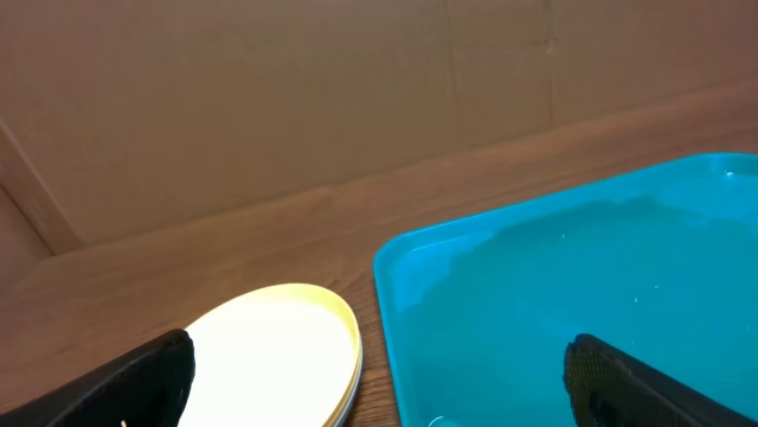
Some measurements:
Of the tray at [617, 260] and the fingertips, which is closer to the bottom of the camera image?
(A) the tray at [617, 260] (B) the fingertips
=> B
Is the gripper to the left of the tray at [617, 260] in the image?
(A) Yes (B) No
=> A
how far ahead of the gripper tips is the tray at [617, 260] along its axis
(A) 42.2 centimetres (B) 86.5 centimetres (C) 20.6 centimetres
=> C
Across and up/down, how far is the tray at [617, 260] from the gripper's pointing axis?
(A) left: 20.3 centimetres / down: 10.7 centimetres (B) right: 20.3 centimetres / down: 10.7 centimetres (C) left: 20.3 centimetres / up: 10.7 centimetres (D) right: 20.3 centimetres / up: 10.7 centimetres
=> B
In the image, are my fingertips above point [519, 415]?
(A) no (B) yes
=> B
